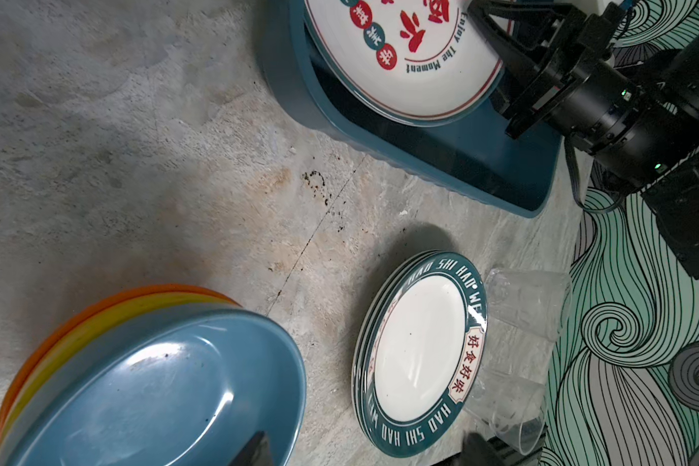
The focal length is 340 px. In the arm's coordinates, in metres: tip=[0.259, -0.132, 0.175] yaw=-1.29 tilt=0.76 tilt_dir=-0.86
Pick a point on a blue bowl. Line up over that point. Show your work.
Blue bowl: at (124, 439)
Going straight down, the gripper lands at: (232, 339)
Offset right in the image ≈ -0.044 m
Offset up in the image ≈ -0.037 m
Image right, in the arm's axes = (cos(yaw), sin(yaw)) = (cos(-1.29), sin(-1.29)) = (0.277, -0.961)
Image up, in the arm's axes = (-sin(yaw), cos(yaw)) = (0.961, 0.277)
Move = offset right × image right + offset up × image up = -0.044 × (0.277, -0.961) + (-0.037) × (0.961, 0.277) = (-0.048, 0.032) m
New position = tip + move = (0.259, -0.132) + (-0.048, 0.032) = (0.211, -0.100) m
Distance to move = √((-0.048)² + 0.032²) = 0.058 m
Lined up before moving (within 0.02 m)? 0.058 ≥ 0.02, so no
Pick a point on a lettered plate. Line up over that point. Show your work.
Lettered plate: at (429, 325)
Going straight down, the gripper lands at: (232, 339)
Offset right in the image ≈ 0.238 m
Offset up in the image ≈ -0.073 m, after correcting for the viewing angle (in raw pixels, the point is above the landing spot)
Image right, in the arm's axes = (cos(yaw), sin(yaw)) = (cos(-1.29), sin(-1.29)) = (0.277, -0.961)
Image up, in the arm's axes = (-sin(yaw), cos(yaw)) = (0.961, 0.277)
Move = offset right × image right + offset up × image up = 0.238 × (0.277, -0.961) + (-0.073) × (0.961, 0.277) = (-0.004, -0.249) m
New position = tip + move = (0.259, -0.132) + (-0.004, -0.249) = (0.255, -0.381) m
Distance to move = √((-0.004)² + (-0.249)²) = 0.249 m
Lined up before moving (within 0.02 m)? 0.249 ≥ 0.02, so no
